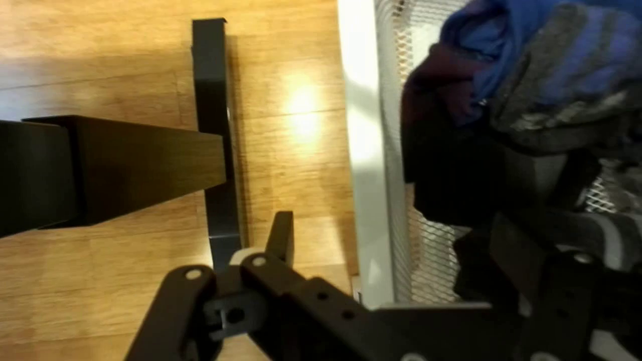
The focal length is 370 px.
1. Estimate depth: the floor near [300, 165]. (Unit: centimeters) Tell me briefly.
Maybe 88.2 centimeters.
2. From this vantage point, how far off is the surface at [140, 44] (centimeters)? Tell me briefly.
Approximately 86.0 centimeters.
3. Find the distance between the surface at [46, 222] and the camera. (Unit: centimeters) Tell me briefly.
The depth is 28.0 centimeters.
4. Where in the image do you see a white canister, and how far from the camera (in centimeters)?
The camera can't see the white canister from here.
